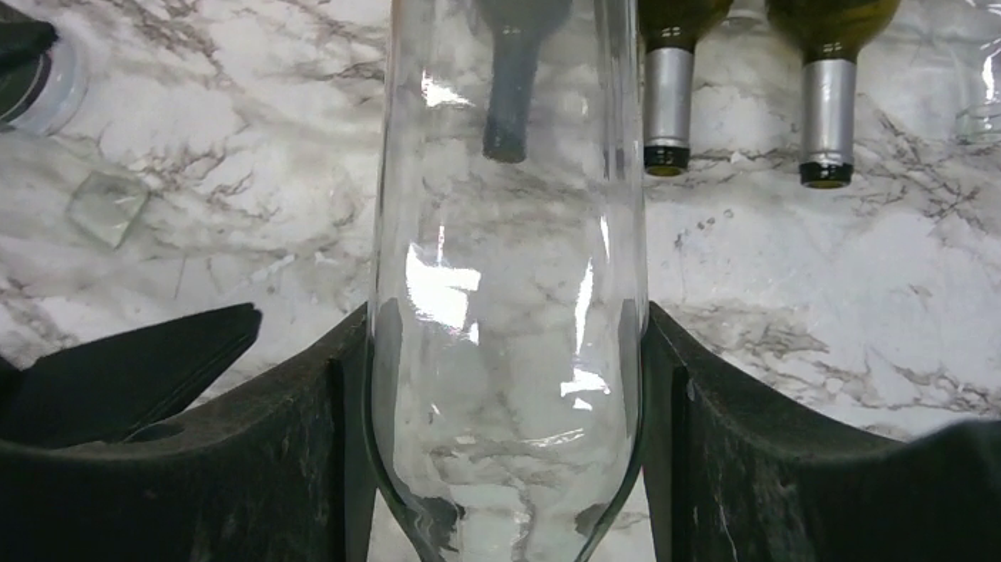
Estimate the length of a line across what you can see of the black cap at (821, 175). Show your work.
True size ≈ 2.7 cm
Opposite edges: (800, 175), (852, 175)
Size in pixels = 852 - 800 = 52 px
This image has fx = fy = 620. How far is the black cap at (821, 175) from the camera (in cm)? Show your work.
Depth = focal length · true size / size in pixels = 620 · 2.7 / 52 = 32.2 cm
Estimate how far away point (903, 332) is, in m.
0.371
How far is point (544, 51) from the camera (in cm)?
12.0
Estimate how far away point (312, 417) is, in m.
0.087
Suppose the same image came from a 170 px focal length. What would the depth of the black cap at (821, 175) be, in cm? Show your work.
Depth = focal length · true size / size in pixels = 170 · 2.7 / 52 = 8.8 cm
